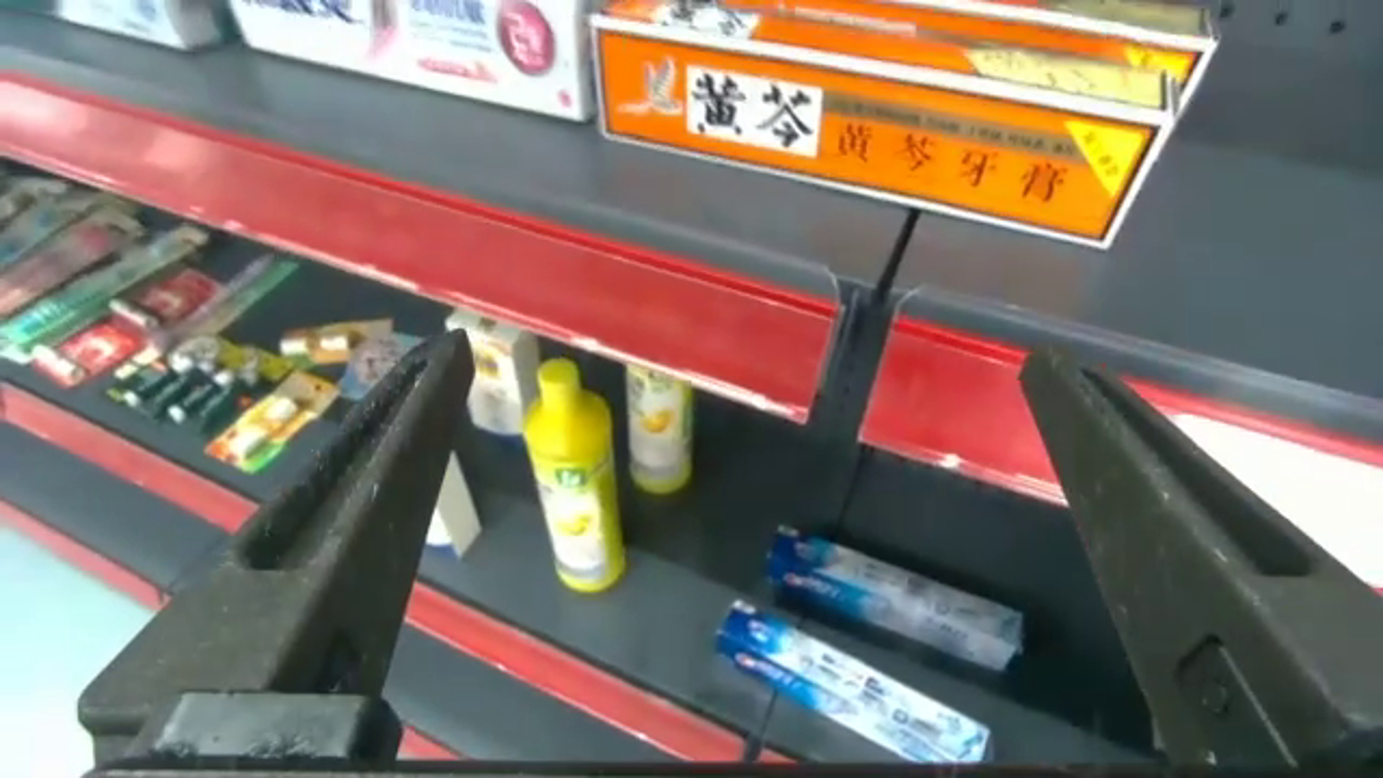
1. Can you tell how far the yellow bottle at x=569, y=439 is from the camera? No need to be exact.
It's roughly 0.47 m from the lens.
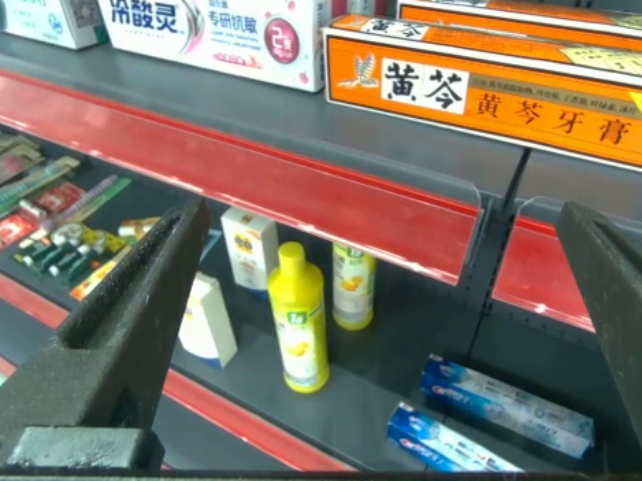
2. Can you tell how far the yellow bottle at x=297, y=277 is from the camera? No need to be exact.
It's roughly 0.46 m from the lens.
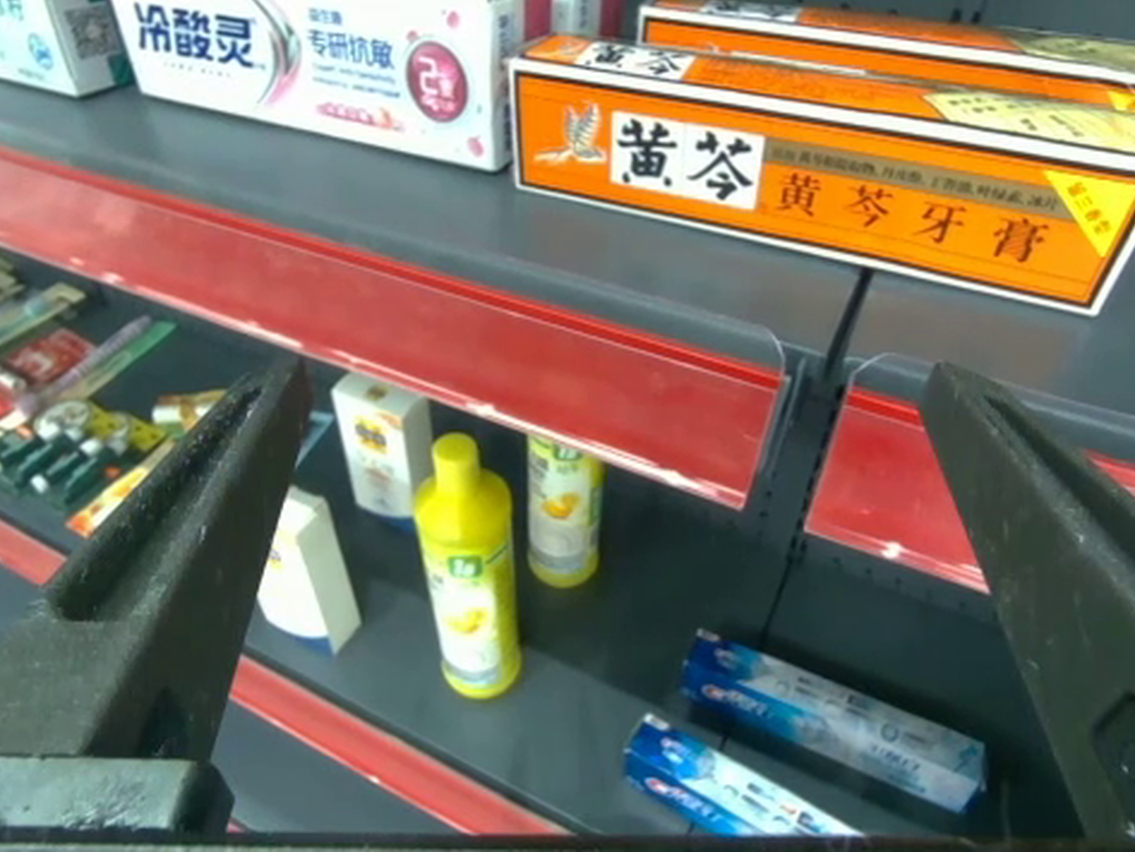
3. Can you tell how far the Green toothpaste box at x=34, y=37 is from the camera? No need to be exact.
It's roughly 0.36 m from the lens.
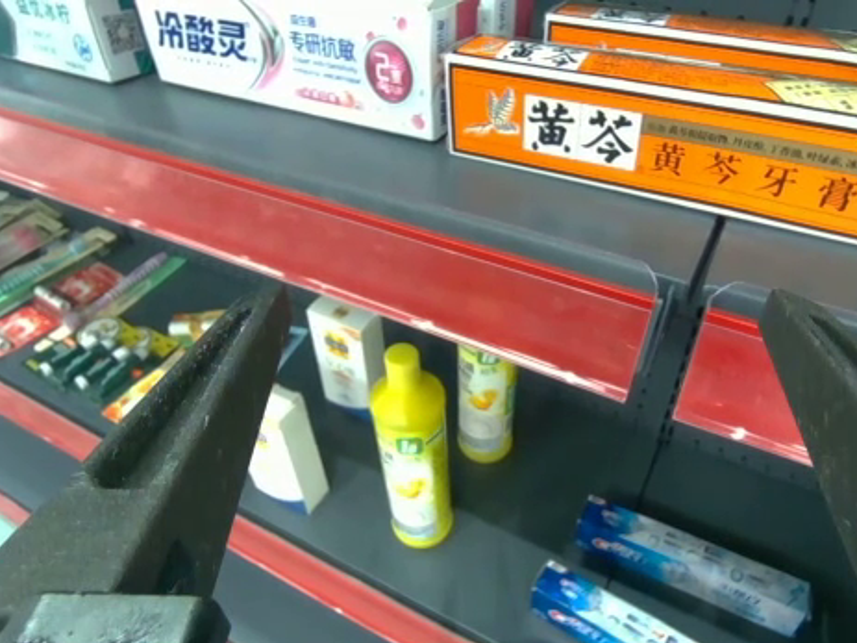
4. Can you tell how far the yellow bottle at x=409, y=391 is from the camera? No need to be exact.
It's roughly 0.46 m from the lens.
